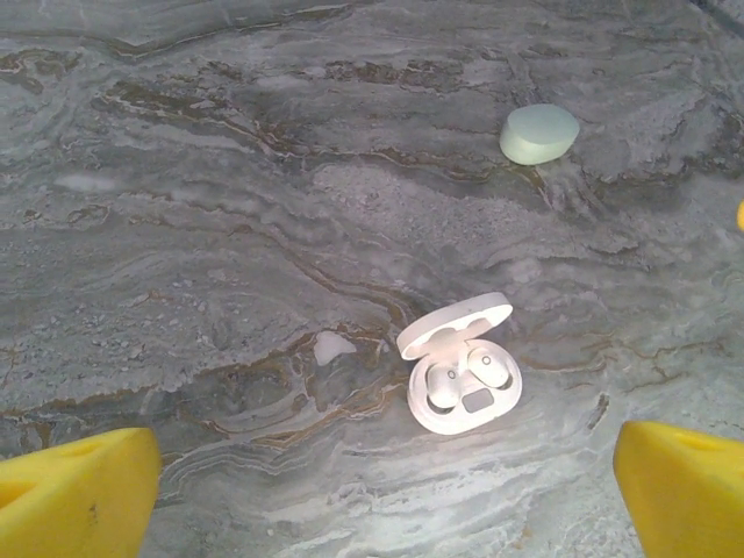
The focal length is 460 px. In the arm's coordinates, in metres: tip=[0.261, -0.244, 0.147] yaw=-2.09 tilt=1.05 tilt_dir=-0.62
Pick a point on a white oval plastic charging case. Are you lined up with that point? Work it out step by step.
White oval plastic charging case: at (440, 340)
Going straight down, the gripper lands at: (331, 523)
Error right in the picture: about 0.044 m
Error up in the picture: about 0.075 m
Picture right, in the arm's axes = (cos(yaw), sin(yaw)) = (cos(-2.09), sin(-2.09)) = (-0.496, -0.868)
Picture up, in the arm's axes = (-sin(yaw), cos(yaw)) = (0.868, -0.496)
Move = error right * picture right + error up * picture up = 0.044 * (-0.496, -0.868) + 0.075 * (0.868, -0.496) = (0.043, -0.075) m
Goal = tip + move = (0.261, -0.244) + (0.043, -0.075) = (0.304, -0.319) m
Distance to move = sqrt(0.043^2 + (-0.075)^2) = 0.086 m
Lined up (within 0.02 m)? 0.086 >= 0.02, so no
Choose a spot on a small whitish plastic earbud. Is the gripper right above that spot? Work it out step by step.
Small whitish plastic earbud: at (484, 365)
Going straight down, the gripper lands at: (331, 523)
Error right in the picture: about 0.067 m
Error up in the picture: about 0.067 m
Picture right, in the arm's axes = (cos(yaw), sin(yaw)) = (cos(-2.09), sin(-2.09)) = (-0.496, -0.868)
Picture up, in the arm's axes = (-sin(yaw), cos(yaw)) = (0.868, -0.496)
Move = error right * picture right + error up * picture up = 0.067 * (-0.496, -0.868) + 0.067 * (0.868, -0.496) = (0.025, -0.091) m
Goal = tip + move = (0.261, -0.244) + (0.025, -0.091) = (0.286, -0.335) m
Distance to move = sqrt(0.025^2 + (-0.091)^2) = 0.094 m
Lined up (within 0.02 m)? 0.094 >= 0.02, so no
